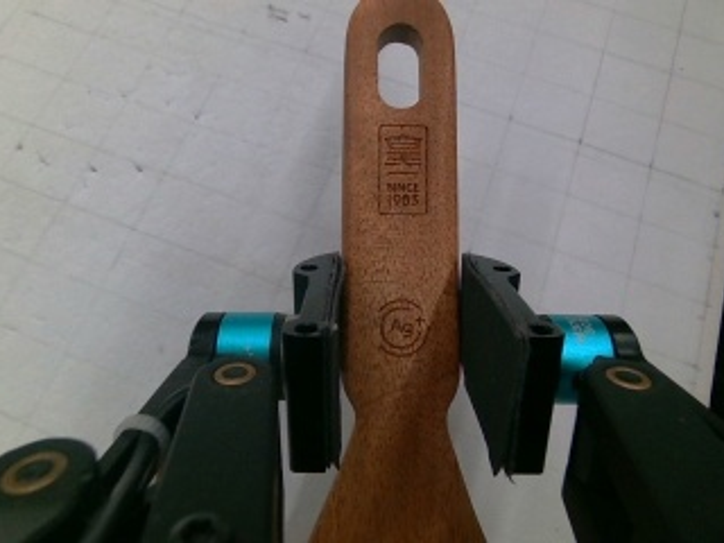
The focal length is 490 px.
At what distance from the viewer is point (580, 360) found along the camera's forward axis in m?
0.08

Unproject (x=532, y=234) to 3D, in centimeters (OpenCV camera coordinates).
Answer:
(5.2, -1.1, 15.0)

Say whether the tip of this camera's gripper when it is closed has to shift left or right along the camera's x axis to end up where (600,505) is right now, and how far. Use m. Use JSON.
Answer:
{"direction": "right", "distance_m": 0.024}

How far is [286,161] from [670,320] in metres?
0.12

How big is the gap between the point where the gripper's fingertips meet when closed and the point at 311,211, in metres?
0.05

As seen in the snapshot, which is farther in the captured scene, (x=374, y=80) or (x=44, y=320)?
(x=44, y=320)

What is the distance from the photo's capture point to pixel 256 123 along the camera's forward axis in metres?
0.16

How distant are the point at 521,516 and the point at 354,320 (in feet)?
0.26

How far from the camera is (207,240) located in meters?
0.14

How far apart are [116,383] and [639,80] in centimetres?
19.2

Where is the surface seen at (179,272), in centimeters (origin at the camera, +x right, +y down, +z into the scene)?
(-5.3, 0.0, 14.2)

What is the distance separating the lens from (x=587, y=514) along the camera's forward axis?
68 mm

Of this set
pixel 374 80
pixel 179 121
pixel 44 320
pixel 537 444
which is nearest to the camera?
pixel 537 444

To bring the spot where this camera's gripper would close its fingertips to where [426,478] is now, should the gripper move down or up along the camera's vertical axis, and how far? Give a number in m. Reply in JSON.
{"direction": "down", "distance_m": 0.029}

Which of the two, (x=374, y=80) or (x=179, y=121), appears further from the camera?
(x=179, y=121)

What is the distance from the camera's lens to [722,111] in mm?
167

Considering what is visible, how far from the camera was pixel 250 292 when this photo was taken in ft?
0.46

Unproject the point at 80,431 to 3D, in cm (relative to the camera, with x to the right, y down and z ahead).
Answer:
(-7.4, 4.2, 12.8)

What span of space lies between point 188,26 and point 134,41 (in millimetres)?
19

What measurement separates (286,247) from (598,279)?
93mm

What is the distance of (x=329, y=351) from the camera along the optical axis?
0.07m

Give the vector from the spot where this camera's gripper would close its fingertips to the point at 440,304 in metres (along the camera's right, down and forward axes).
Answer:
(0.007, -0.001, -0.024)

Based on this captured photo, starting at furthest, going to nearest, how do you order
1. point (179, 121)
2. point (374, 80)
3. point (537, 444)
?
point (179, 121)
point (374, 80)
point (537, 444)

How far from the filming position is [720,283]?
149 mm

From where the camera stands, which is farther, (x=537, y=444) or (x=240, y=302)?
(x=240, y=302)

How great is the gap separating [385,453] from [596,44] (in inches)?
6.39

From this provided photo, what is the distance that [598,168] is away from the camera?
0.16 m
